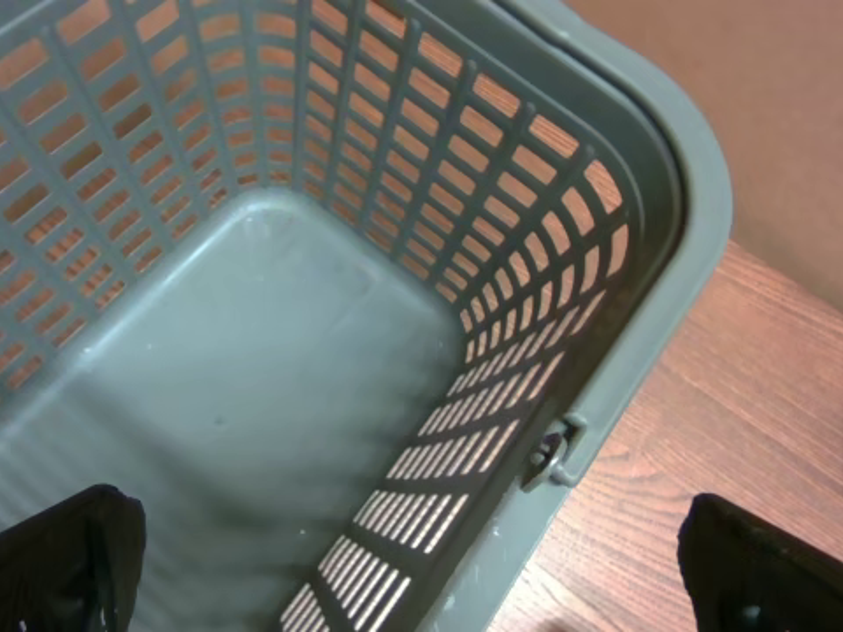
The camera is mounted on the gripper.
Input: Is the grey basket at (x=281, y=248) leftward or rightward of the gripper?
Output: Left.
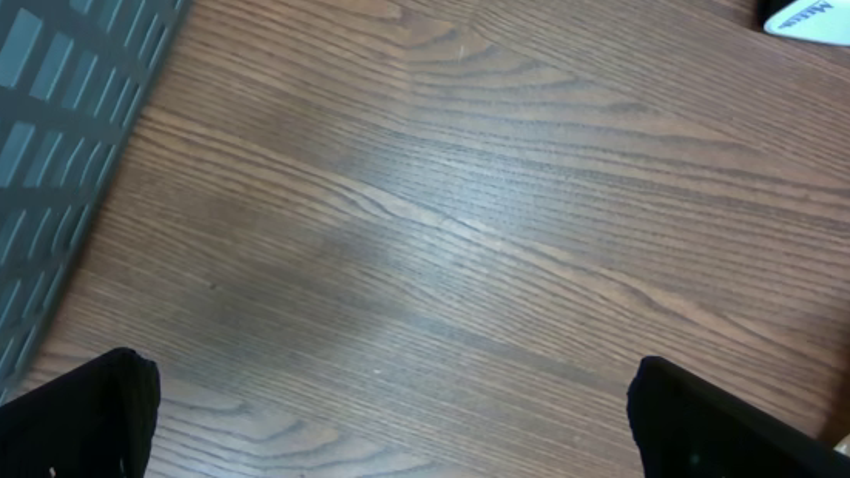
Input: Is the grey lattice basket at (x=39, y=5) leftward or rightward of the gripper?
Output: Left.
